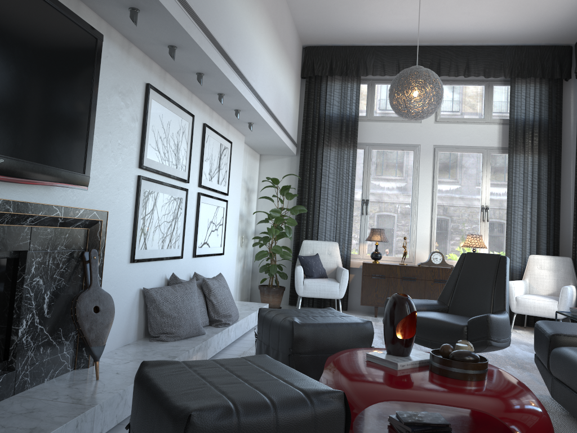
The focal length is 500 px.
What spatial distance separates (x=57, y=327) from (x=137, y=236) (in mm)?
842

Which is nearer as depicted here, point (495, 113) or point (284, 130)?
point (284, 130)

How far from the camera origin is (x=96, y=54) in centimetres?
227

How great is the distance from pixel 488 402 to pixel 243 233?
422 cm

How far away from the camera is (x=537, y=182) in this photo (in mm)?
5788

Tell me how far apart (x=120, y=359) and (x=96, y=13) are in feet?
5.81

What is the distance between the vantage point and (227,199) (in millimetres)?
4831

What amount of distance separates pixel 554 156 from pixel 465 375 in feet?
15.2

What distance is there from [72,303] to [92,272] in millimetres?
167

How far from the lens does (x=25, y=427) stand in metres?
1.68

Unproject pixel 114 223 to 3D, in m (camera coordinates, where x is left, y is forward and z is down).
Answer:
(0.96, 2.75, 0.15)

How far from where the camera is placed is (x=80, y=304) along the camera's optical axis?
2.26 metres

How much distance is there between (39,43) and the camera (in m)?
1.90

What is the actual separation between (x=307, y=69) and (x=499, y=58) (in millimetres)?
2313

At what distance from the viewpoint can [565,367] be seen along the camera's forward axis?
255cm

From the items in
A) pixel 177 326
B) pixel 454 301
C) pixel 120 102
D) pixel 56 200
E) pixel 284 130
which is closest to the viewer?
pixel 56 200

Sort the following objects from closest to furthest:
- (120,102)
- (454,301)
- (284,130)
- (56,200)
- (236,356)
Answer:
(56,200) < (120,102) < (236,356) < (454,301) < (284,130)

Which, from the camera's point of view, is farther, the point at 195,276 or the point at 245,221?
the point at 245,221

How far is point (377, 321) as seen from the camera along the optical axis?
17.6 ft

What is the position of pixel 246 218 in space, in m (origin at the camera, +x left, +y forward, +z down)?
(0.50, 6.00, 0.26)

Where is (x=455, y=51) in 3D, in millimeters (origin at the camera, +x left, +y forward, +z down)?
(-2018, 6051, -1761)

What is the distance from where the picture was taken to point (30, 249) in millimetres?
2033
